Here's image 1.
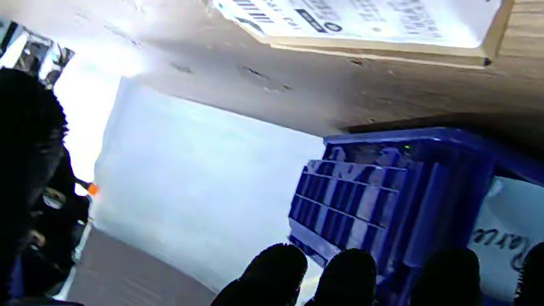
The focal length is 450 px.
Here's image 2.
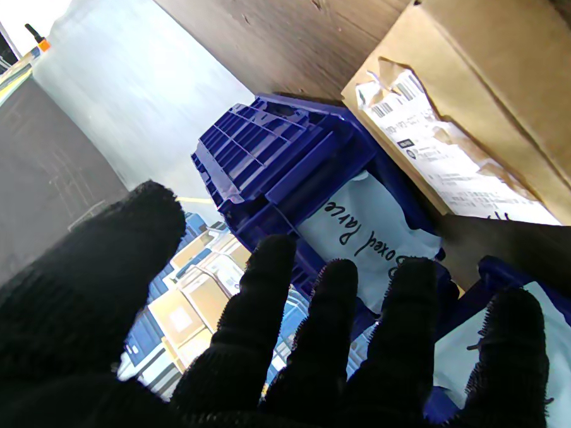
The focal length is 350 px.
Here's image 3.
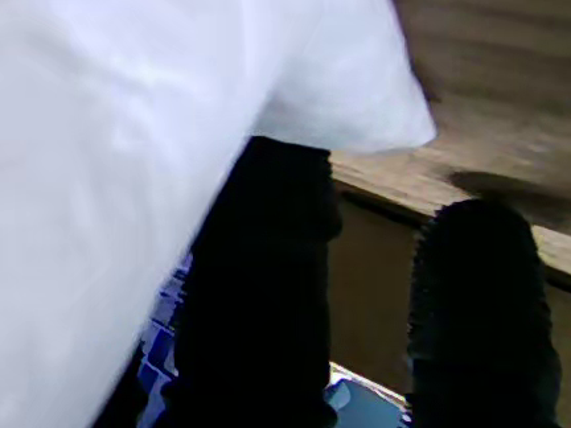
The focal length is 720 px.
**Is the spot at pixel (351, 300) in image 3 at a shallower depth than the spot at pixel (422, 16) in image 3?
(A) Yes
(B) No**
(B)

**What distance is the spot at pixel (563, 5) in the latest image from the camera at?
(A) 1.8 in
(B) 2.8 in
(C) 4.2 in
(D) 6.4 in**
(B)

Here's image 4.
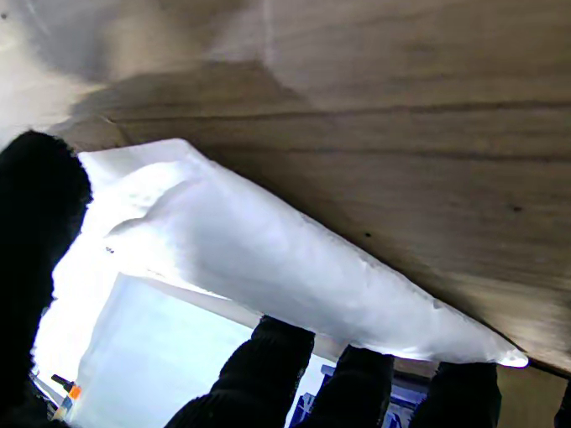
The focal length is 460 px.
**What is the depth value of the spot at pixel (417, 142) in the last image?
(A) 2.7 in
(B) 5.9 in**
(A)

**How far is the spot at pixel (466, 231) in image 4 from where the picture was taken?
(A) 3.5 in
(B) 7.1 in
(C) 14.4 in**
(A)

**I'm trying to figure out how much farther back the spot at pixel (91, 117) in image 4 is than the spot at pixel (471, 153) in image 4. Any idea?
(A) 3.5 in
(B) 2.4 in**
(B)

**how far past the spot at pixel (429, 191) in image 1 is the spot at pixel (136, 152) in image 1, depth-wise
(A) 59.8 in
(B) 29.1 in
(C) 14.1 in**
(B)

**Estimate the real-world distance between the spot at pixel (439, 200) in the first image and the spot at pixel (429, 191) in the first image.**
0.3 in

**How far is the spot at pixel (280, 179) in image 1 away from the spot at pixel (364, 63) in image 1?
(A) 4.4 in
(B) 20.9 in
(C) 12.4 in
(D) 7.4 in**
(B)

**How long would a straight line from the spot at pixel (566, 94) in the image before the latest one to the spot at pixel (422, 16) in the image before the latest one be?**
0.7 in

